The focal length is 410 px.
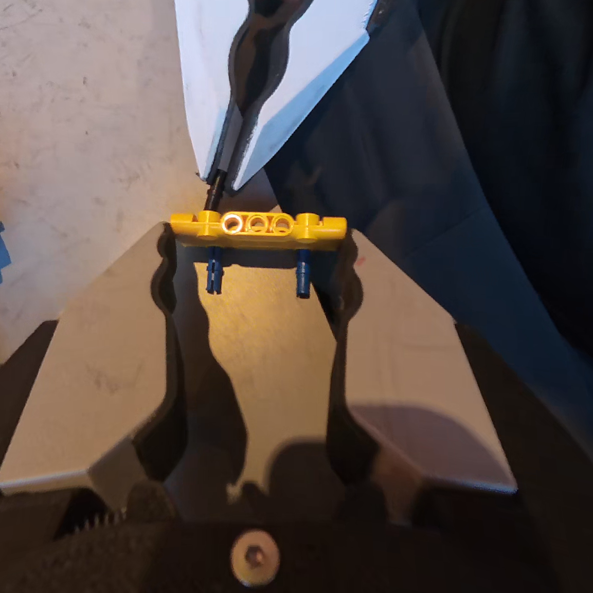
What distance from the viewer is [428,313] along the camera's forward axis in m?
0.098

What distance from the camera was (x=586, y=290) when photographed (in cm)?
21.6

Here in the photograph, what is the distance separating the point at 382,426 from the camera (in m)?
0.073

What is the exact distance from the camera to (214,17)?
0.366 feet

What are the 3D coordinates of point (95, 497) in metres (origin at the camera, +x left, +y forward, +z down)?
(0.031, 0.063, 0.030)

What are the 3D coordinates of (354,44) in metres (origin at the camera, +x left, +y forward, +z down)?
(-0.017, 0.125, -0.078)

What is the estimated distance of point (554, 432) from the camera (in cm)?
7.5

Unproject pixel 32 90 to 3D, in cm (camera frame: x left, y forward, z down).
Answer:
(11.1, 15.8, -8.6)

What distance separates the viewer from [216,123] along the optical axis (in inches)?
4.77

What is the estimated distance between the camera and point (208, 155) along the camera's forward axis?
0.126 meters

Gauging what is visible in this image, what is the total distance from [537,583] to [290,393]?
0.312ft

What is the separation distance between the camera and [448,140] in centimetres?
24.5

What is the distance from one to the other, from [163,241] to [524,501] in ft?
0.325

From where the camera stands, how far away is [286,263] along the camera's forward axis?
0.505 ft

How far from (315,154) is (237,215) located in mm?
145
